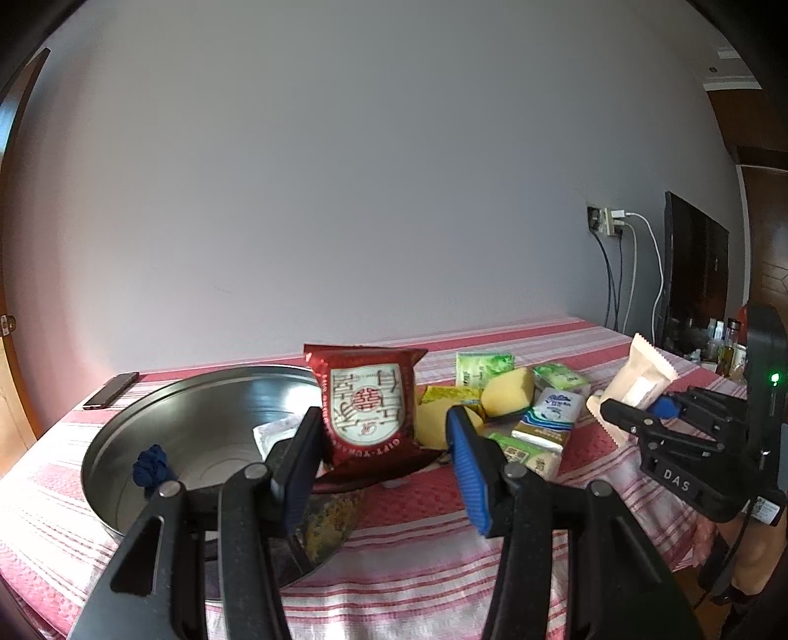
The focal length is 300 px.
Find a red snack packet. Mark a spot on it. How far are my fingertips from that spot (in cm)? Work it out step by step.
Where the fingertips would meet: at (384, 416), depth: about 13.1 cm
Red snack packet: at (365, 383), depth: about 10.5 cm
Forward = object depth - fingertip depth = 10.5 - 13.1 = -2.6 cm
Right of the fingertips: about -0.7 cm
Down from the fingertips: about -1.9 cm
Straight-line distance = sqrt(forward^2 + right^2 + down^2) = sqrt((-2.6)^2 + (-0.7)^2 + (-1.9)^2) = 3.3 cm
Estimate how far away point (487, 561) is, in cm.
14.2
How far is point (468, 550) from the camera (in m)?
0.154
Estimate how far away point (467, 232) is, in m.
0.561
